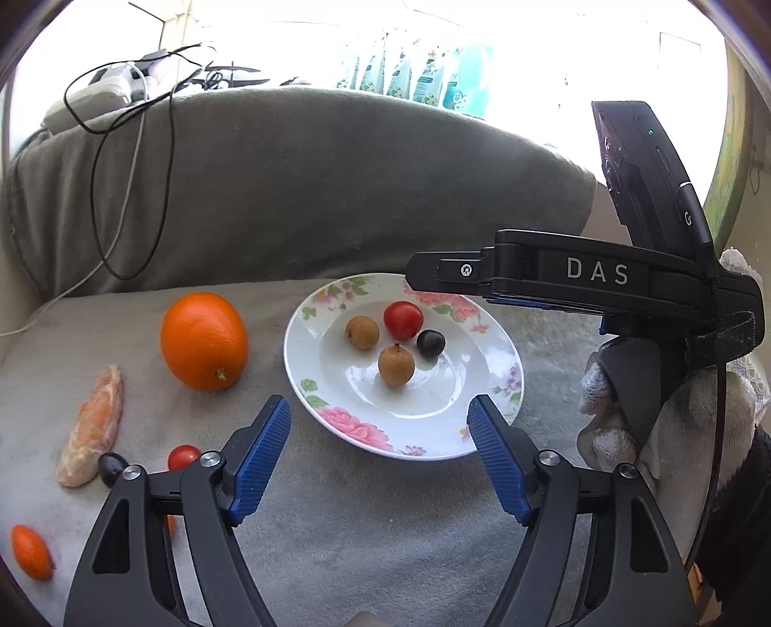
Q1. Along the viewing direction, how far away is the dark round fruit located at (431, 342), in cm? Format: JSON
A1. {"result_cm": 23.3}

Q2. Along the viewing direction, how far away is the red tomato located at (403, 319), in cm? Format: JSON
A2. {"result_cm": 23.9}

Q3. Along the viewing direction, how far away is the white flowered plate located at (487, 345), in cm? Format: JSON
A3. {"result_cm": 23.8}

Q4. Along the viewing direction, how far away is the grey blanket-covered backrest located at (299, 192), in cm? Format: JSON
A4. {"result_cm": 25.8}

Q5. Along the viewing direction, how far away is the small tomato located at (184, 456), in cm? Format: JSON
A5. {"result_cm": 12.7}

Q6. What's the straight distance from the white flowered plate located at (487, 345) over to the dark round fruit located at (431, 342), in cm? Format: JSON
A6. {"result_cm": 5.0}

